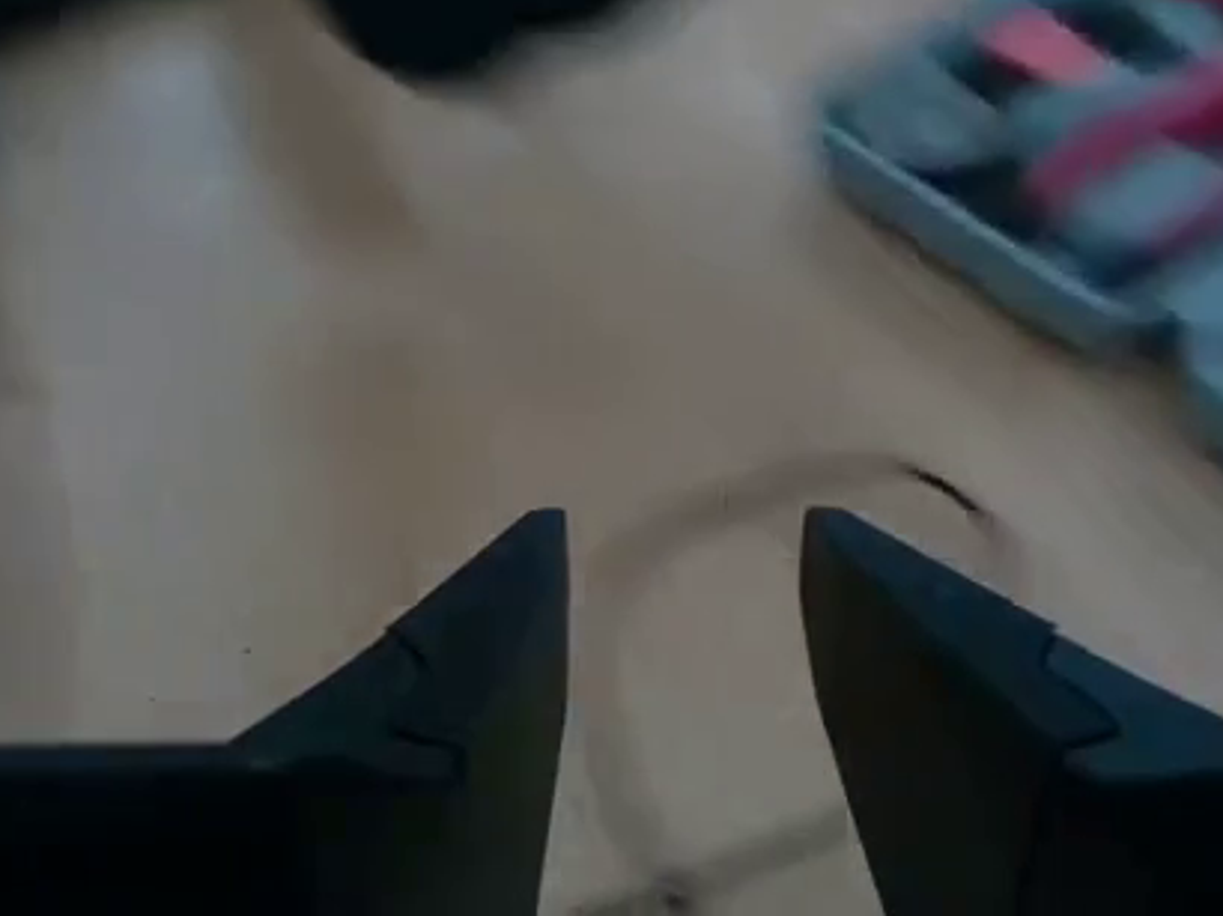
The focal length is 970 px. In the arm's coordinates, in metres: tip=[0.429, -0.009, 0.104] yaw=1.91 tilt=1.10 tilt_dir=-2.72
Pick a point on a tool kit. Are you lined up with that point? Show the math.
Tool kit: pixel (1197, 144)
Going straight down, the gripper lands at: (735, 843)
Gap right in the image: about 0.147 m
Gap up in the image: about 0.171 m
Image right, in the arm's axes = (cos(yaw), sin(yaw)) = (cos(1.91), sin(1.91)) = (-0.333, 0.943)
Image up, in the arm's axes = (-sin(yaw), cos(yaw)) = (-0.943, -0.333)
Move = gap right * image right + gap up * image up = 0.147 * (-0.333, 0.943) + 0.171 * (-0.943, -0.333) = (-0.210, 0.082) m
Goal = tip + move = (0.429, -0.009) + (-0.210, 0.082) = (0.219, 0.073) m
Distance to move = sqrt((-0.210)^2 + 0.082^2) = 0.225 m
Lined up (within 0.02 m)? 0.225 >= 0.02, so no
